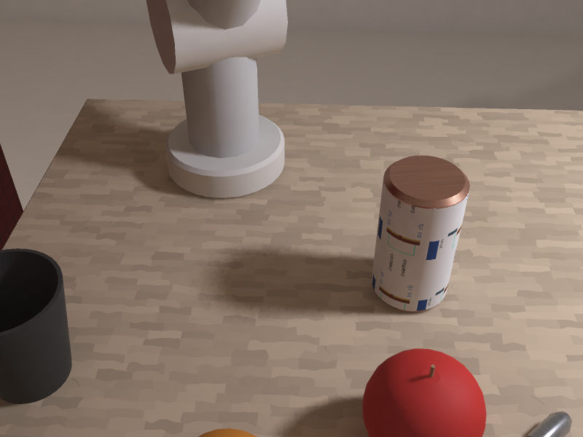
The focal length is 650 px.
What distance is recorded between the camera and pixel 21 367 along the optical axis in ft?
1.479

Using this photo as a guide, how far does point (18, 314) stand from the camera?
509mm

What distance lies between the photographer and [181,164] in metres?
0.665

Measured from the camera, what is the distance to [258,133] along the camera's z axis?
687 mm

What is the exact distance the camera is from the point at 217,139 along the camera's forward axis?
2.151ft

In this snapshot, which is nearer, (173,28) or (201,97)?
(173,28)

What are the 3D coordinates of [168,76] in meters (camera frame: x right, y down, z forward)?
(-0.538, -0.620, 2.839)

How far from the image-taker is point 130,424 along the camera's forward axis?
47.3 cm

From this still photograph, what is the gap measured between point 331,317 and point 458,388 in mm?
159

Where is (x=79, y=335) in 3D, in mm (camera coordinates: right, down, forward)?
(-175, 97, 536)

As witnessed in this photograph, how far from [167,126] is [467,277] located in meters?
0.400

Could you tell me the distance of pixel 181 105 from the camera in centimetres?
81.9

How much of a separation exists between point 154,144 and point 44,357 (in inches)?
13.61

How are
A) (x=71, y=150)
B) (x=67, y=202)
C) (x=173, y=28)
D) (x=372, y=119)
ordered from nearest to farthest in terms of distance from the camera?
(x=173, y=28) → (x=67, y=202) → (x=71, y=150) → (x=372, y=119)

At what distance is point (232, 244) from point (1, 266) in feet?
0.694

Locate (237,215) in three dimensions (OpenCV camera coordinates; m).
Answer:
(-0.054, -0.003, 0.654)

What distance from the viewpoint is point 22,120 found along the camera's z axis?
2.562 metres

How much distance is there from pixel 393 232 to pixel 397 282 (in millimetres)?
50

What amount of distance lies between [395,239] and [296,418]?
155mm

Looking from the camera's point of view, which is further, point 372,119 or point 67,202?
point 372,119

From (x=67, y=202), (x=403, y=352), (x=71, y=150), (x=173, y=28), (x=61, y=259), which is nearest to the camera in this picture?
(x=403, y=352)

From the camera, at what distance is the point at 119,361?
51.6cm

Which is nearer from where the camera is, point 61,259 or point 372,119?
point 61,259
